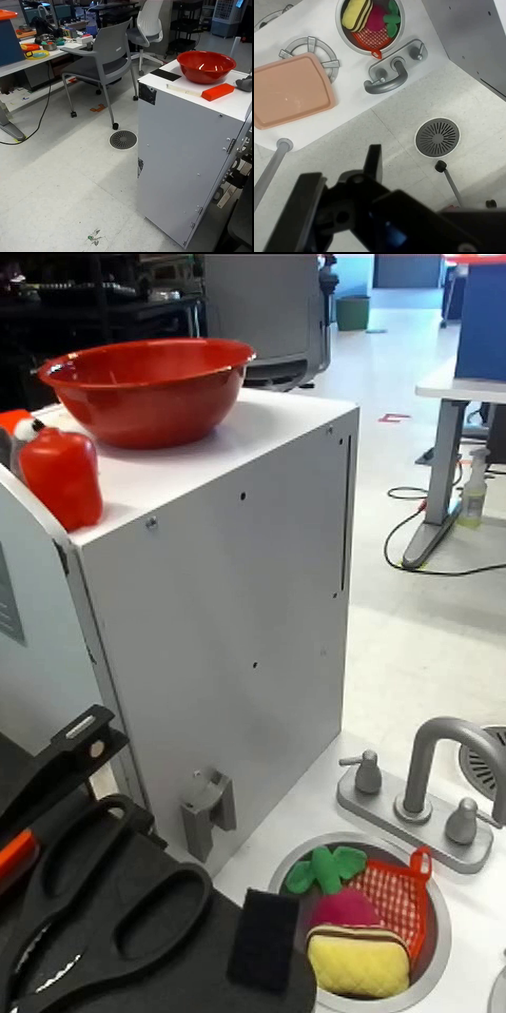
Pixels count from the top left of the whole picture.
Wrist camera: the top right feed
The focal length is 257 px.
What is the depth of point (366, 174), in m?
0.12
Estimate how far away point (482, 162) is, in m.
1.35
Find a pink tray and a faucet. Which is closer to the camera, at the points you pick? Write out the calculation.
Pink tray: at (282, 91), depth ≈ 63.0 cm
Faucet: at (389, 86), depth ≈ 51.9 cm
Compare the depths: 51.9 < 63.0
Answer: faucet
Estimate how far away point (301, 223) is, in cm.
8.8
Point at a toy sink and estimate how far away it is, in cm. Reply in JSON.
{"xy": [338, 26], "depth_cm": 60.3}
